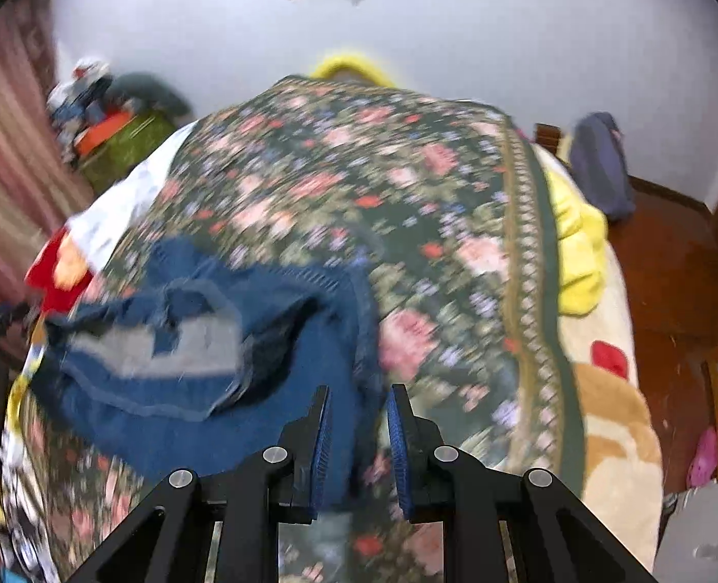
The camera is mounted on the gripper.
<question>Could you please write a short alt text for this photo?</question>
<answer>A robot gripper reaches over a floral-patterned cover with a crumpled piece of denim on it.</answer>
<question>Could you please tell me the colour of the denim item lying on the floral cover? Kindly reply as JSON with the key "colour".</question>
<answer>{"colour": "blue"}</answer>
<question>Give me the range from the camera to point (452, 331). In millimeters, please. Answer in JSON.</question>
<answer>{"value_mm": 242}</answer>
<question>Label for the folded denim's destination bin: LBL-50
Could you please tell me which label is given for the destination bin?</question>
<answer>It is LBL-50.</answer>
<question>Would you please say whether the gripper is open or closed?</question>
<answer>The gripper is open.</answer>
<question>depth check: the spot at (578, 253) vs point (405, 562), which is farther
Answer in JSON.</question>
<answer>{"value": "spot at (578, 253)"}</answer>
